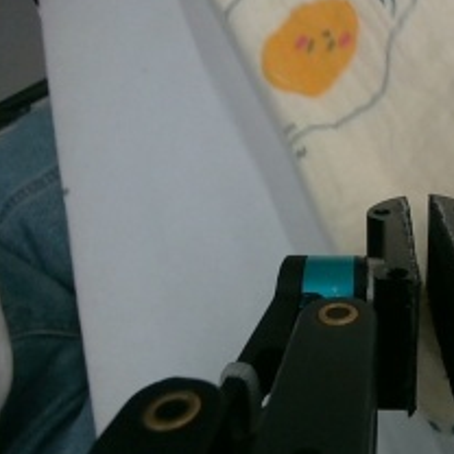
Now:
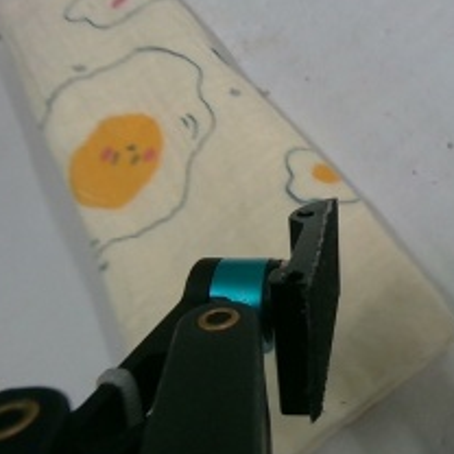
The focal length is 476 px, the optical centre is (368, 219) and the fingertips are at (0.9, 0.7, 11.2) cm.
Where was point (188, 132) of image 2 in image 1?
[386, 10]
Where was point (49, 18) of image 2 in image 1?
out of view
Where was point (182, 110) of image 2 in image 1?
out of view
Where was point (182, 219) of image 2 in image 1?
[385, 106]
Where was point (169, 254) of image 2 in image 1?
[374, 145]
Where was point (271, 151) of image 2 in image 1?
out of view
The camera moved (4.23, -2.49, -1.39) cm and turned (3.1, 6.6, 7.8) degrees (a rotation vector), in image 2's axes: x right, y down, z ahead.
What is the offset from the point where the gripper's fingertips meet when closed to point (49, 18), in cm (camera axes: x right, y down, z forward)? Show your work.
In image 1: out of view, so can't triangulate
Depth by eye: about 24.0 cm
Right of the camera: about -16.3 cm
Down from the camera: about -10.3 cm
From the fingertips = (right, down, depth) - fingertips = (-16.3, -10.3, 24.0) - (0.9, 0.7, 11.2) = (-17.2, -11.0, 12.8) cm
Between the fingers? no
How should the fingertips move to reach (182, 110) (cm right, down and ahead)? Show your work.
In image 1: out of view, so can't triangulate
Depth by eye: about 18.5 cm
Right of the camera = (x - centre x) * depth / focal length = (182 - 368) * 18.5 / 476 = -7.2 cm
Down from the camera = (y - centre y) * depth / focal length = (110 - 219) * 18.5 / 476 = -4.2 cm
From the fingertips = (right, down, depth) - fingertips = (-7.2, -4.2, 18.5) - (0.9, 0.7, 11.2) = (-8.1, -4.9, 7.3) cm
Between the fingers? no
